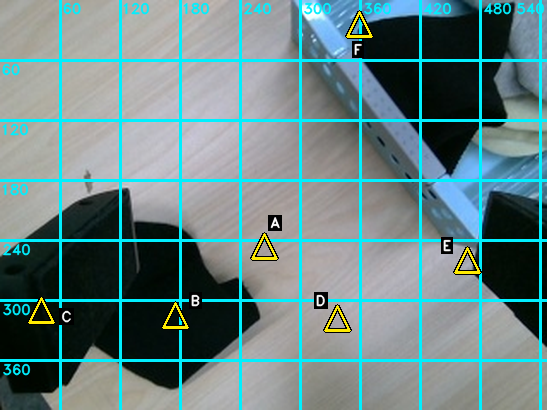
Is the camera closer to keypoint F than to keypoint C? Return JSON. {"answer": false}
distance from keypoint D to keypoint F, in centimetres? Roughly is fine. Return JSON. {"answer_cm": 21}
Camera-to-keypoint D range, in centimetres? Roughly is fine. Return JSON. {"answer_cm": 26}
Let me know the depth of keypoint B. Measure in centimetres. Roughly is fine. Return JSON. {"answer_cm": 25}
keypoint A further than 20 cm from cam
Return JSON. {"answer": true}
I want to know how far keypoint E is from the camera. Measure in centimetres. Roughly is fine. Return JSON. {"answer_cm": 26}
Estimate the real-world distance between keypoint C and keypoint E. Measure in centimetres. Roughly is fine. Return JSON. {"answer_cm": 27}
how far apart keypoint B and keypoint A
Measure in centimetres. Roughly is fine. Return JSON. {"answer_cm": 8}
